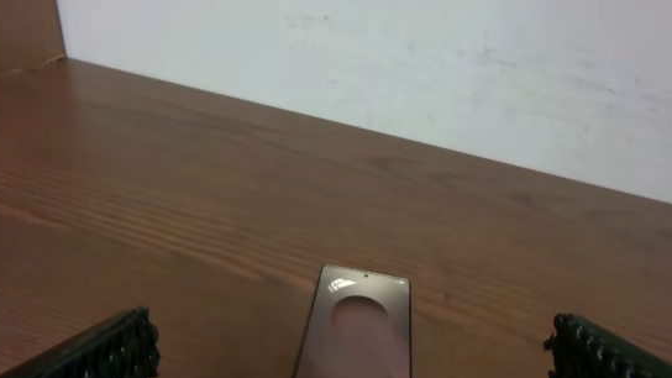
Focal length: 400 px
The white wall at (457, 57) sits 54 centimeters from the camera.
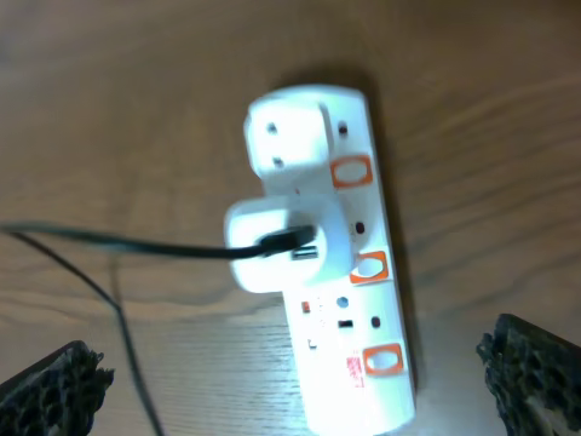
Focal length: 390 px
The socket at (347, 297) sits 23 centimeters from the camera.
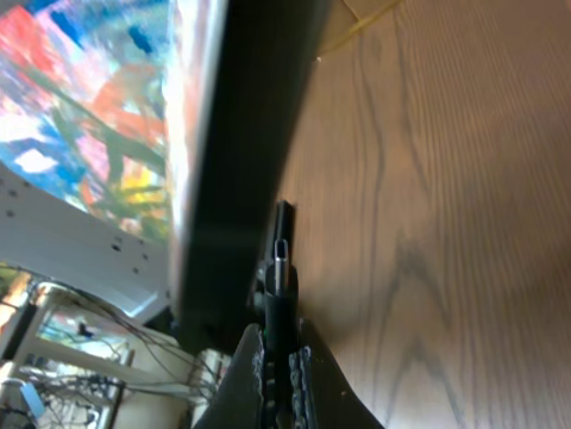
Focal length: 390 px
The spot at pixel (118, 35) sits 83 centimeters from the camera.
